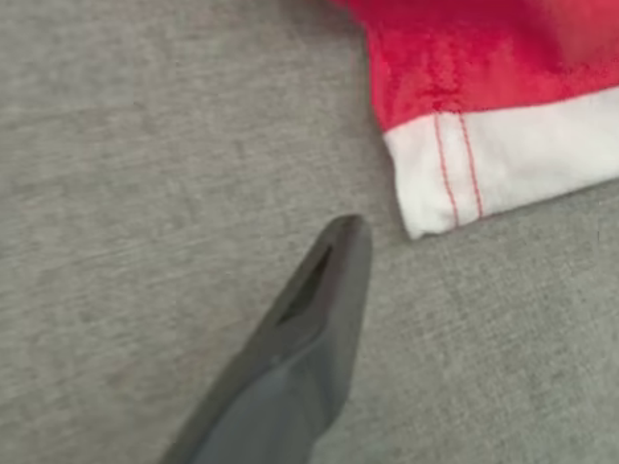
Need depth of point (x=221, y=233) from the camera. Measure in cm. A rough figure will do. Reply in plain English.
Looks like 13 centimetres.

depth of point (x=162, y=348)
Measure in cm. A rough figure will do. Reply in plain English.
Maybe 13 centimetres.

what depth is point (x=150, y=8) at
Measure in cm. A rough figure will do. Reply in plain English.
Roughly 14 centimetres.

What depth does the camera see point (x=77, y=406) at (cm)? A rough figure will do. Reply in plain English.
12 centimetres or so.

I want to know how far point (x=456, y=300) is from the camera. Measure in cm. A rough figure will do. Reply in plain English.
About 14 centimetres from the camera.

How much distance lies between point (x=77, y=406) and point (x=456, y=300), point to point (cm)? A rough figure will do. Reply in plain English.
About 7 centimetres apart.

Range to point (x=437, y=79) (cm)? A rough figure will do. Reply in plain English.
13 centimetres or so.

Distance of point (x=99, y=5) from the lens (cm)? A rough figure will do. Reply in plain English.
It's roughly 14 centimetres from the lens.

